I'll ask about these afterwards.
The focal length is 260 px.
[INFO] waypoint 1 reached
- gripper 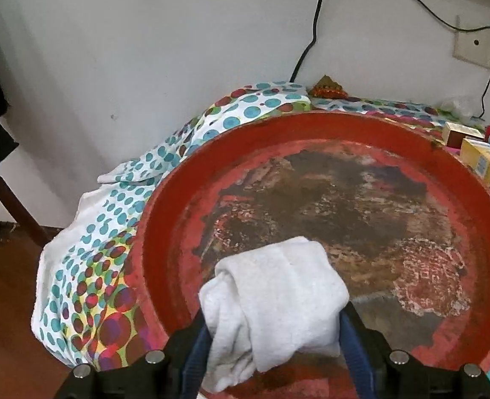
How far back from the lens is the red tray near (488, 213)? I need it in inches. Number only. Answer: 6.3
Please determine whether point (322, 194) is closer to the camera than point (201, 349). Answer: No.
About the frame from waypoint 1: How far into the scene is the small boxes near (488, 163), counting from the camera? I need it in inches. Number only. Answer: 7.6
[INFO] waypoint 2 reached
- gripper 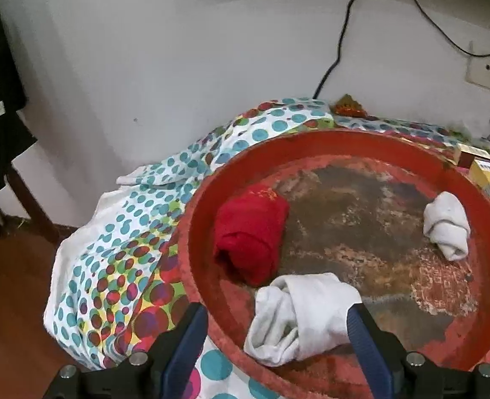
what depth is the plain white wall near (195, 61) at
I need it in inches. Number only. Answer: 18.9
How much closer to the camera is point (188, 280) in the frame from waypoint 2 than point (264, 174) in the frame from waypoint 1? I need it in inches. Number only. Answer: 4.1
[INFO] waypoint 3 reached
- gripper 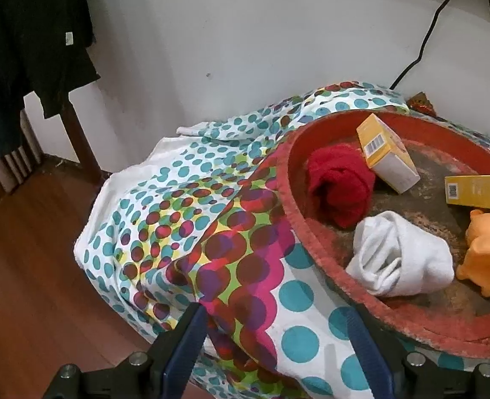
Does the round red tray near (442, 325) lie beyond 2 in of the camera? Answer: Yes.
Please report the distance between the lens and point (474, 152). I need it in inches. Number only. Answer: 9.9
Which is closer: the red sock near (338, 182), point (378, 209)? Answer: red sock near (338, 182)
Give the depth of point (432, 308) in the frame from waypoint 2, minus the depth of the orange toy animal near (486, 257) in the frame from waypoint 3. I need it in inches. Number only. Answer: 1.2
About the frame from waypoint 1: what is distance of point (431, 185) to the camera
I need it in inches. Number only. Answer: 9.1
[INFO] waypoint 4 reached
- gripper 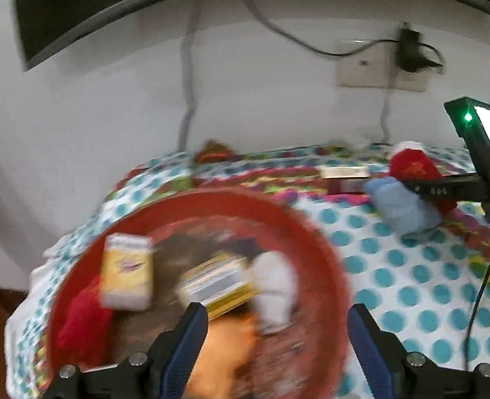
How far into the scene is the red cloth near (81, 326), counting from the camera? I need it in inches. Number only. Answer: 7.5
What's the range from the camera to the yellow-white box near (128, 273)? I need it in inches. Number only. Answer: 9.6
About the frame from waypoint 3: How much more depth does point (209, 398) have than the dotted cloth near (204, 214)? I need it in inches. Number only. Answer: 8.2
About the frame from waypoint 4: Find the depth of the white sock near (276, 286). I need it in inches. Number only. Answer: 8.3
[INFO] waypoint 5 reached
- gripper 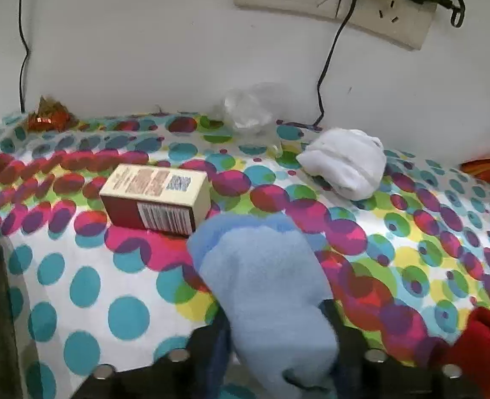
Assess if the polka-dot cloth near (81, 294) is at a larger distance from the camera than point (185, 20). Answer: No.
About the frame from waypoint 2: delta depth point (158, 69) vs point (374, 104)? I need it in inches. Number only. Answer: 3.2
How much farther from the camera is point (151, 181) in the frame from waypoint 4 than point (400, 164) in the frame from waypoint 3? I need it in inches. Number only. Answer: 8.0
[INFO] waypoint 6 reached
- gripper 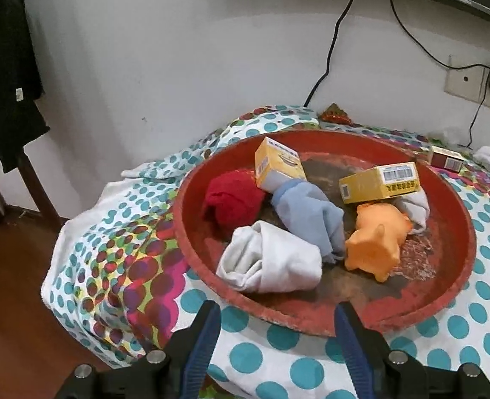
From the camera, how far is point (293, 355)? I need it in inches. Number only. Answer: 6.2
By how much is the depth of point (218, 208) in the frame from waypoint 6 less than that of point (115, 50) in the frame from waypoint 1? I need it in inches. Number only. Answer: 8.6
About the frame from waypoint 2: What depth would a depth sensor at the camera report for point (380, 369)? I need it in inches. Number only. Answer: 2.4
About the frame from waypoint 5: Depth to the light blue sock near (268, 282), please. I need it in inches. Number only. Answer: 3.7
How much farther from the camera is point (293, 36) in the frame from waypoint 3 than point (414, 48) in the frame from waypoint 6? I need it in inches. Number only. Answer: 3.9
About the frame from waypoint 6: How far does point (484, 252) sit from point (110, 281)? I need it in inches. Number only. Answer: 20.5
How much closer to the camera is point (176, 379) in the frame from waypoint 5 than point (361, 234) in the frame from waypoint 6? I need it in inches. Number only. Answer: 5.3
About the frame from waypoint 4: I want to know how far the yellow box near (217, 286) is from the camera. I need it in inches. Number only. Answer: 6.9
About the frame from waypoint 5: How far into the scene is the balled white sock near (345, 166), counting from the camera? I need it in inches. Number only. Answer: 6.3
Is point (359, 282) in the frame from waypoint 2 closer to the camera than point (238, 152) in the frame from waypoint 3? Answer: Yes.
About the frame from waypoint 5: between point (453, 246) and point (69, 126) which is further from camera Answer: point (69, 126)
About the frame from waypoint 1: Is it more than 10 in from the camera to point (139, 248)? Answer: No.
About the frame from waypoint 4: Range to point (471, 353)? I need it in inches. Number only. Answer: 5.3
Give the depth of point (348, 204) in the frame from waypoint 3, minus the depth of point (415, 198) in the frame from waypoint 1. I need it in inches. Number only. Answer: -1.3
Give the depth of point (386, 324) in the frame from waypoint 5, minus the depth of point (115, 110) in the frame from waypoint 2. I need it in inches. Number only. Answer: -19.5
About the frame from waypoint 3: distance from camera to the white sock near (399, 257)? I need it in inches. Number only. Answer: 5.1
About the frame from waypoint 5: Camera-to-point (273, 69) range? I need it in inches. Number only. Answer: 8.5
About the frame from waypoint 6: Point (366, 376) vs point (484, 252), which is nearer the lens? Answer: point (366, 376)
